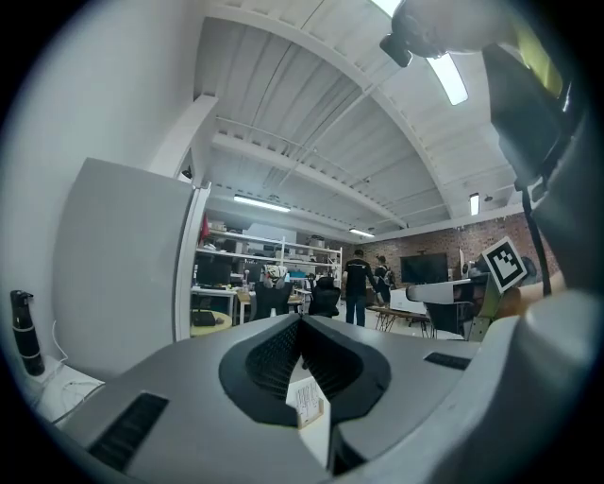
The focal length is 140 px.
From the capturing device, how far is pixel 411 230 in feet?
13.491

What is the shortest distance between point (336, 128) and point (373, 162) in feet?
2.928

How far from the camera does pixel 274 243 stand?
140.36 inches

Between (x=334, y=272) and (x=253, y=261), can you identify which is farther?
(x=334, y=272)

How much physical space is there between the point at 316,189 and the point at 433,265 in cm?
357.8

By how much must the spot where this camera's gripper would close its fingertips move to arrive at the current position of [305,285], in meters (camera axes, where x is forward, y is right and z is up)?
(3.407, 0.070, -1.056)

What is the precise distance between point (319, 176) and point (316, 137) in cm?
74.3

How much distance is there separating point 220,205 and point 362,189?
3.435 m

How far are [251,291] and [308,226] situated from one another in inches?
110.63

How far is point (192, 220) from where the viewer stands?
0.421m

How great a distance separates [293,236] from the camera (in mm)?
5084

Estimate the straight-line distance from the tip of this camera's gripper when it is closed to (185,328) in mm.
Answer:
519

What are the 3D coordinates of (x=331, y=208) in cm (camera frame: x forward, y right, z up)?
(383.6, 81.5, 93.4)

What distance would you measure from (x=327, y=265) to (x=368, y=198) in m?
2.128

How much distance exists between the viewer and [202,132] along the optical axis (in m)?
1.078

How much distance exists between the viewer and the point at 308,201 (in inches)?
140.50

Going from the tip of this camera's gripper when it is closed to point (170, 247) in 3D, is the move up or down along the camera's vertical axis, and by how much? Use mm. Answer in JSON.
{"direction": "up", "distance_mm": 37}

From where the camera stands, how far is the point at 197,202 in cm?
43.5

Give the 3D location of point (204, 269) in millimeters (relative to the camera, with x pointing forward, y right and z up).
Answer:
(2292, -1793, -508)

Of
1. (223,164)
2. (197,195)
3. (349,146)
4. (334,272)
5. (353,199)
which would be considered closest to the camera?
(197,195)

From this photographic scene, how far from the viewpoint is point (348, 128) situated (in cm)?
148.7

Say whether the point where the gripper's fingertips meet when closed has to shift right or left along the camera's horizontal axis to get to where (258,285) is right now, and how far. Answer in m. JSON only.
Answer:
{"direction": "left", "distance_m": 0.598}

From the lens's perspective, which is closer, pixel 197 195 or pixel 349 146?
pixel 197 195

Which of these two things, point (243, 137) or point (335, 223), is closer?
point (243, 137)

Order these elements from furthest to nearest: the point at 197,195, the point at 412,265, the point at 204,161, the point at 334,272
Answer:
the point at 334,272, the point at 412,265, the point at 204,161, the point at 197,195

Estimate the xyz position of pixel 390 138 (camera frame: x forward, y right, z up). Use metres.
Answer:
(1.509, 1.201, 1.417)

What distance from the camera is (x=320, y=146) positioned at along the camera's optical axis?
1842mm
